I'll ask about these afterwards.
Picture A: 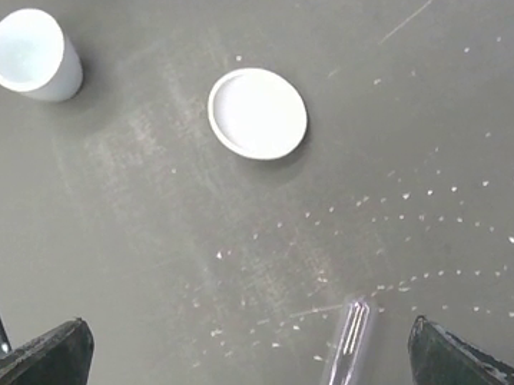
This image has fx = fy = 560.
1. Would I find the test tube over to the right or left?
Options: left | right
right
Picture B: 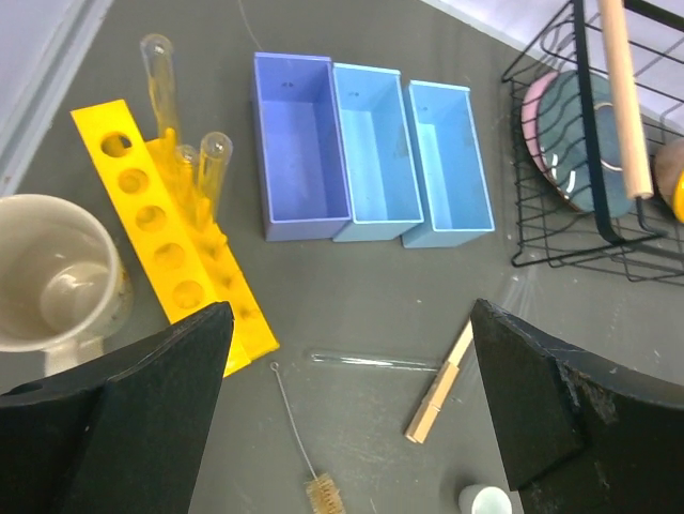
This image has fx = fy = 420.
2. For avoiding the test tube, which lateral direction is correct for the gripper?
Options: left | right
right
